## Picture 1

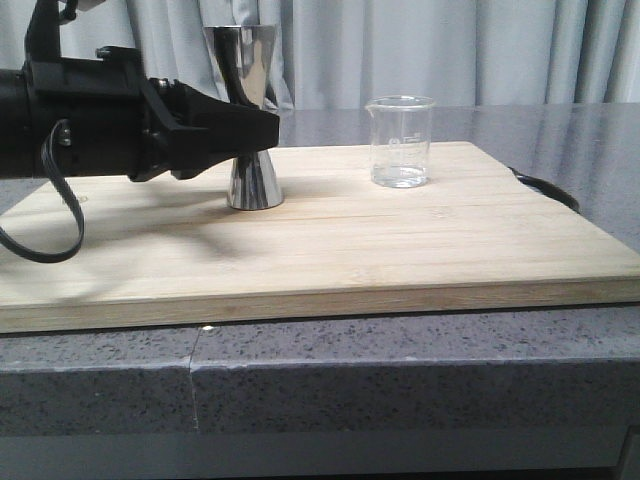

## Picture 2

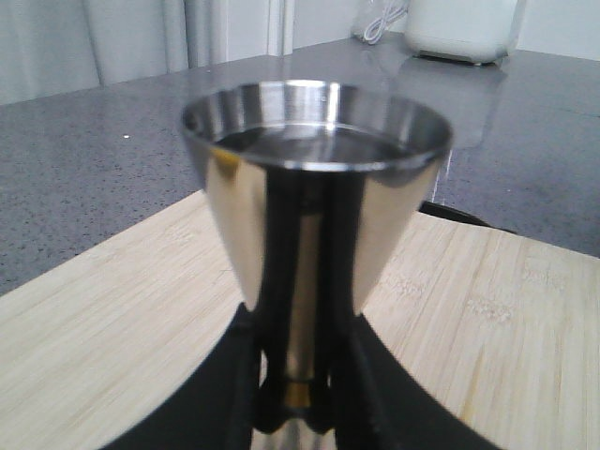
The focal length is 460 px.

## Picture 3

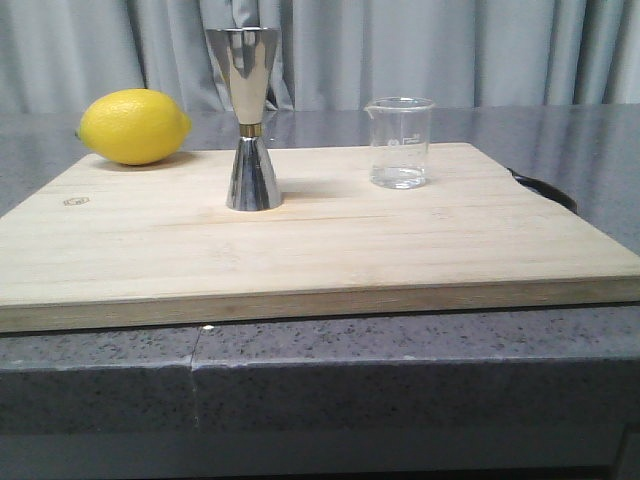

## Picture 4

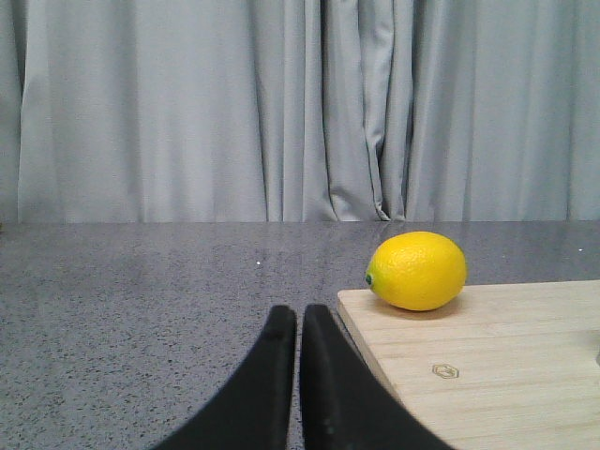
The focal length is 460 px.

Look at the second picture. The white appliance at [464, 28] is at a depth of 85.8 centimeters.
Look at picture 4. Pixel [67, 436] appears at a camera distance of 26.8 centimeters.
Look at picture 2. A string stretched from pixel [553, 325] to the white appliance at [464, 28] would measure 77.3 centimeters.
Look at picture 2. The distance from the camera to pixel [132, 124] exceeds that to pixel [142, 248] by 22.3 centimeters.
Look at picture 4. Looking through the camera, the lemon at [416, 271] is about 36.3 centimeters away.
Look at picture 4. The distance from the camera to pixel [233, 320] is 41.1 centimeters.
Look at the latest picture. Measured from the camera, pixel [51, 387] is 31.2 centimeters away.
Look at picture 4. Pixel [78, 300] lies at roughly 44.6 centimeters from the camera.
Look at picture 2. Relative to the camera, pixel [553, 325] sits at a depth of 21.2 centimeters.
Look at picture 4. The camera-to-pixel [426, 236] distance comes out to 38.7 centimeters.
